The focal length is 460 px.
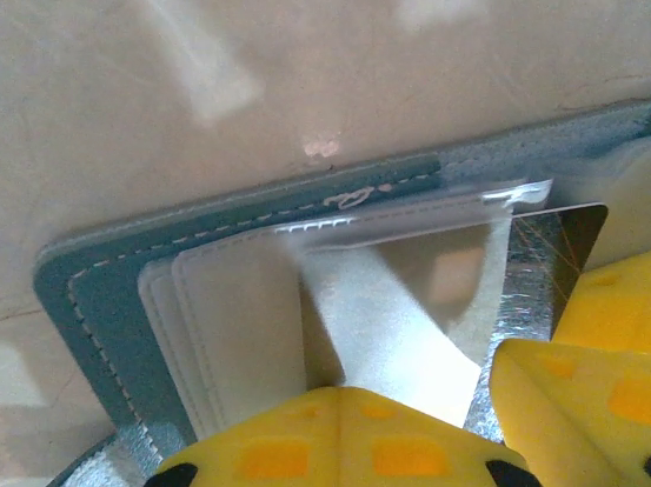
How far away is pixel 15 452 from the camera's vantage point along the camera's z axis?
79mm

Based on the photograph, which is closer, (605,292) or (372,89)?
(372,89)

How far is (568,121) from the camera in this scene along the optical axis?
75mm

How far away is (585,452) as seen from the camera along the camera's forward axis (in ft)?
0.20

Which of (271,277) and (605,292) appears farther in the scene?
(605,292)

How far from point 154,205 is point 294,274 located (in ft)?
0.07

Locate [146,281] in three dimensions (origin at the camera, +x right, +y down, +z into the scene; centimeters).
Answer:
(-2.4, 0.5, 6.4)

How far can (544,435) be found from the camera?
0.07 m

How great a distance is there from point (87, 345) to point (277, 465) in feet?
0.11

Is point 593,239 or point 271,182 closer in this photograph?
point 271,182

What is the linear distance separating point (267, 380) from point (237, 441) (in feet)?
0.04

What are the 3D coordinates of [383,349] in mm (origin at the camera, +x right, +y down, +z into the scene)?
(11, 20, 86)

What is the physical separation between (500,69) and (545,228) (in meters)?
0.03

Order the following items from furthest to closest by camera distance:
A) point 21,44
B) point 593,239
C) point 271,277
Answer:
point 593,239 > point 271,277 > point 21,44

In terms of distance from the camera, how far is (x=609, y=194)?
0.09 metres

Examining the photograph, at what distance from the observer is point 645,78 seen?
0.08 metres

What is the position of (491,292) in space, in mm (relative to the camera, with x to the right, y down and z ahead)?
(32, 9, 89)

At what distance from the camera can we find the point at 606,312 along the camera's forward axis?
0.297 feet

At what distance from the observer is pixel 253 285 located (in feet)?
0.22

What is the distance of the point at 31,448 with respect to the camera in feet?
0.26

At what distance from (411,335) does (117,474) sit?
60 mm

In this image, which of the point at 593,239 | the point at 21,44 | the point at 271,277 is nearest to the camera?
the point at 21,44
